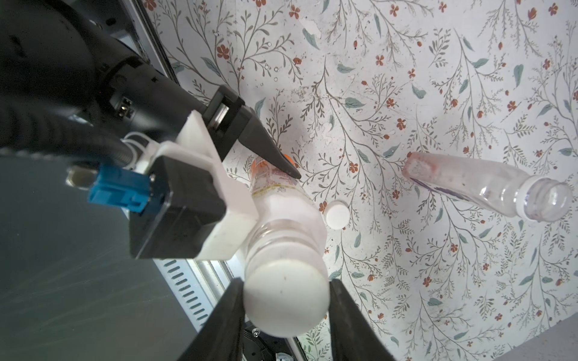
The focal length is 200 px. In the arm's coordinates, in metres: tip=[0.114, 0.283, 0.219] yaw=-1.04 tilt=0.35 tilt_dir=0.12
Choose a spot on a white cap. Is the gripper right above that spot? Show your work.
White cap: pixel (286, 299)
Where the gripper would land: (287, 291)
Error right in the image ≈ -0.002 m
Error up in the image ≈ 0.004 m
Image right, in the arm's axes = (cos(yaw), sin(yaw)) = (cos(-1.04), sin(-1.04)) = (0.506, -0.862)
Image up, in the arm's axes = (-sin(yaw), cos(yaw)) = (0.862, 0.506)
Move = error right × image right + error up × image up = -0.002 × (0.506, -0.862) + 0.004 × (0.862, 0.506) = (0.002, 0.004) m
New position = tip + move = (0.114, 0.283) + (0.002, 0.004) = (0.116, 0.287) m
Length of the move = √(0.002² + 0.004²) = 0.004 m
Lined up (within 0.02 m)? 0.004 < 0.02, so yes
